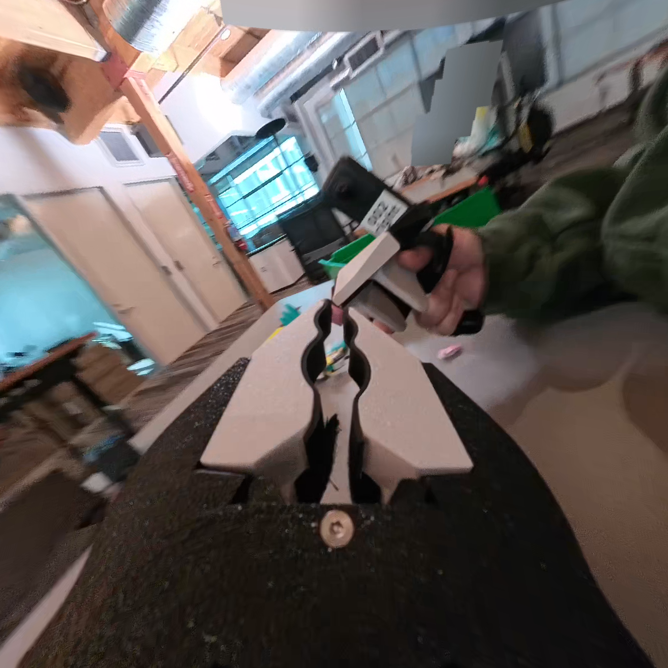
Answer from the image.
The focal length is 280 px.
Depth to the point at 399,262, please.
Approx. 19 cm.
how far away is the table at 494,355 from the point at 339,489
Approx. 20 cm.
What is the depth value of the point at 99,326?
Approx. 347 cm.
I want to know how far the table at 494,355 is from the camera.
Approx. 29 cm.
